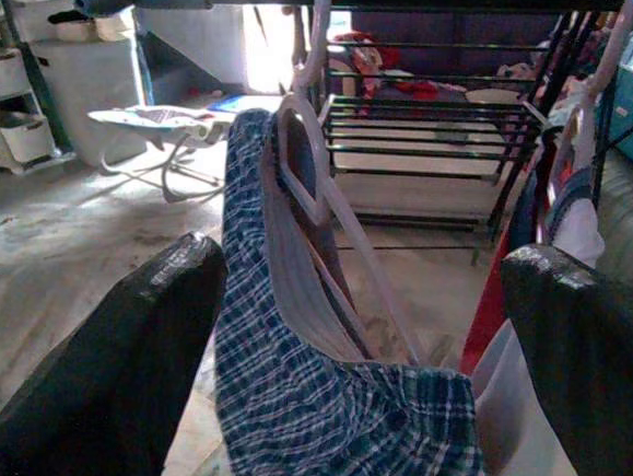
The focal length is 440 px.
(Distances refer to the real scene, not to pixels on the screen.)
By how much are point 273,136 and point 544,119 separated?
95.1 centimetres

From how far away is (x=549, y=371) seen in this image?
8.4cm

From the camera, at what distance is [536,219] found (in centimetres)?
26.1

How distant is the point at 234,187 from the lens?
31.3 centimetres

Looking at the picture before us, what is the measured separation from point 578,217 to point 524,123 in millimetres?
973

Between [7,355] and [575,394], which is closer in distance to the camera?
[575,394]

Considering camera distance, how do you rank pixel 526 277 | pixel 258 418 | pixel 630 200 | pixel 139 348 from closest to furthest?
pixel 139 348 → pixel 526 277 → pixel 258 418 → pixel 630 200

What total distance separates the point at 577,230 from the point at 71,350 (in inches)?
9.48

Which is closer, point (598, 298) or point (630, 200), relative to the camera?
point (598, 298)

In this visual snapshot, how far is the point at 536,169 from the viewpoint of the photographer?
0.271 m

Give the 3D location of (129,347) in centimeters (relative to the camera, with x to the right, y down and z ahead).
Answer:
(-2.7, 1.6, 6.4)

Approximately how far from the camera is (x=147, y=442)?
7.0cm

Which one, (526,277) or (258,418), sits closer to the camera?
(526,277)

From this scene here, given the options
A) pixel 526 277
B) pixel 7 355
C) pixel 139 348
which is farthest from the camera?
pixel 7 355

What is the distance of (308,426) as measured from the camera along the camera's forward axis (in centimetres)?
25.9

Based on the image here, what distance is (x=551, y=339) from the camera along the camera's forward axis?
0.271 feet

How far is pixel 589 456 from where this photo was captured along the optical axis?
74 mm

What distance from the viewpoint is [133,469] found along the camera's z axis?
2.66 inches

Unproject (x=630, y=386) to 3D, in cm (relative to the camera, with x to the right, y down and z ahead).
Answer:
(4.6, 2.2, 6.4)

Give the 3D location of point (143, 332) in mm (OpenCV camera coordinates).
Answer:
(-26, 14, 67)

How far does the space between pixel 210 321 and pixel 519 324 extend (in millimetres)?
67

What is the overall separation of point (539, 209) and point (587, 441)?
0.211 m

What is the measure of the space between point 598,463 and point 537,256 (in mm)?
39
